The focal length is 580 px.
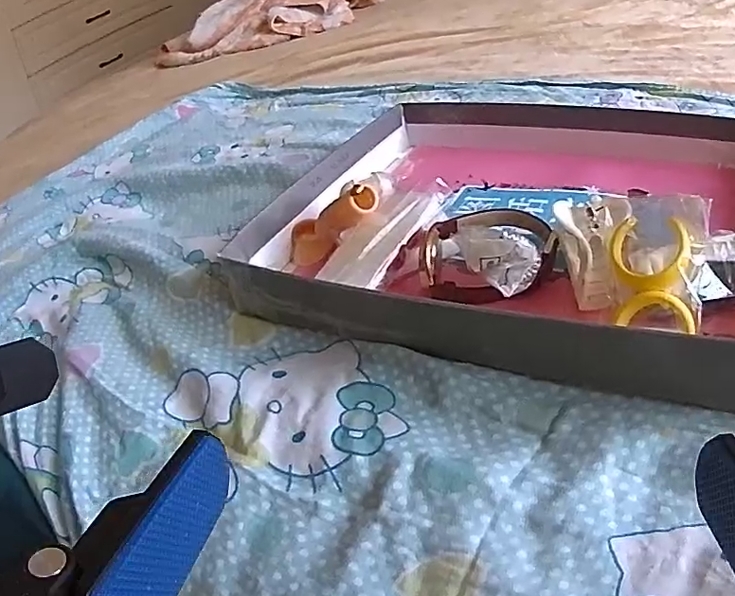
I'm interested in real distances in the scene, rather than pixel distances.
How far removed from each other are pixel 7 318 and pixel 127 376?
0.642 feet

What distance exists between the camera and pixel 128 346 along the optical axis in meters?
0.340

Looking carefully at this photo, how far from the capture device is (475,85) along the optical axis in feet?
1.834

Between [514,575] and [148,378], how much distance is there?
0.737 feet

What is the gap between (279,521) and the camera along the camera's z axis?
230 mm

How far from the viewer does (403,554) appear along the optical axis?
7.99 inches

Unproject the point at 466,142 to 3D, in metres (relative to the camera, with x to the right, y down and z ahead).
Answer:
(0.076, -0.122, 0.440)

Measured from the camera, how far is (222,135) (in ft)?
1.991

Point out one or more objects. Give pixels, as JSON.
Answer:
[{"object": "yellow rings", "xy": [646, 269]}]

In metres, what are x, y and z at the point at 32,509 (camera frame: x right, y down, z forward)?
(-0.195, 0.119, 0.276)

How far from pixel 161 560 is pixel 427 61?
0.691 metres

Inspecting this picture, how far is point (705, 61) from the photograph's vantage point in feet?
1.741

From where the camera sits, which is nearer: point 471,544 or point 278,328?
point 471,544

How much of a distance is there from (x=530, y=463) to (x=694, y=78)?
18.40 inches

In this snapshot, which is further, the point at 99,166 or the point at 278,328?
the point at 99,166

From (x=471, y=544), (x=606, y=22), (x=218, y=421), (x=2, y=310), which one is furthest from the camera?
(x=606, y=22)

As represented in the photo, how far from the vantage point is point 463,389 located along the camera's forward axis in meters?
0.256

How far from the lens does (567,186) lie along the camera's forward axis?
14.11 inches
